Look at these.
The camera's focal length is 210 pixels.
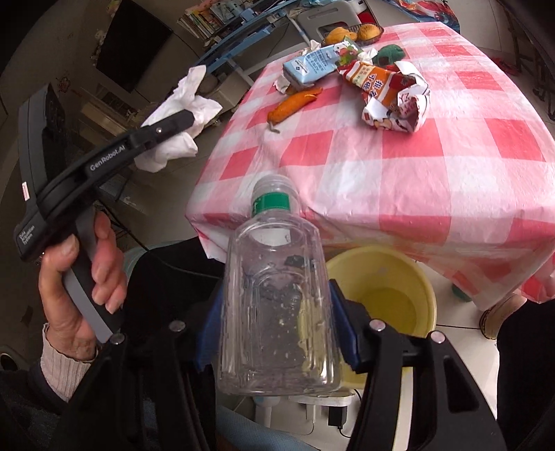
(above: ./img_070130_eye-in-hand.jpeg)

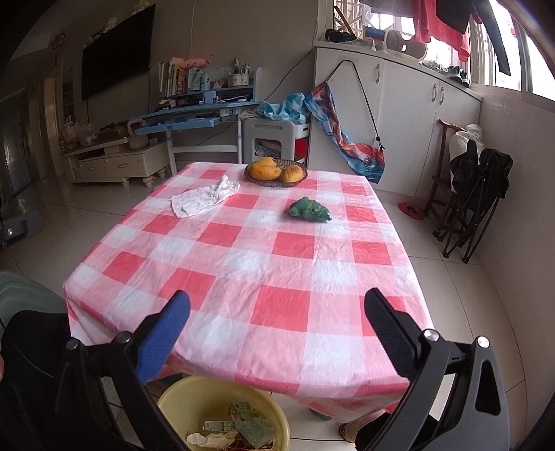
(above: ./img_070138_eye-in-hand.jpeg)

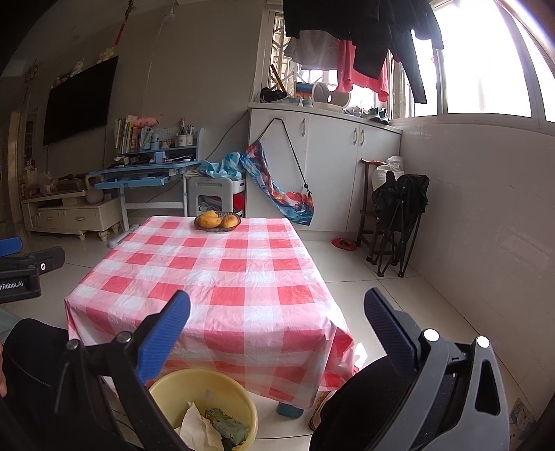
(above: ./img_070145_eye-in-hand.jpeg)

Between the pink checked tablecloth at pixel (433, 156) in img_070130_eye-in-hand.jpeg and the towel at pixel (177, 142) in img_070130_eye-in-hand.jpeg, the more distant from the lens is the towel.
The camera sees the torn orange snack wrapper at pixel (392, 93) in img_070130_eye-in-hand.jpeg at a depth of 0.156m.
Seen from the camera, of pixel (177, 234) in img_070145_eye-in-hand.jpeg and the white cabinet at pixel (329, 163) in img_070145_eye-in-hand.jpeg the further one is the white cabinet at pixel (329, 163) in img_070145_eye-in-hand.jpeg.
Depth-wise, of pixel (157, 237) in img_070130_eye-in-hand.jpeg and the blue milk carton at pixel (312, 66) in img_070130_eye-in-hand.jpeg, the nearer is the blue milk carton at pixel (312, 66) in img_070130_eye-in-hand.jpeg.
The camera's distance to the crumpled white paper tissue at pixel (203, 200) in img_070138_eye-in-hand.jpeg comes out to 0.392m.
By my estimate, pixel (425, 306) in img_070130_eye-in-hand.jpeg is 0.242m from the camera.
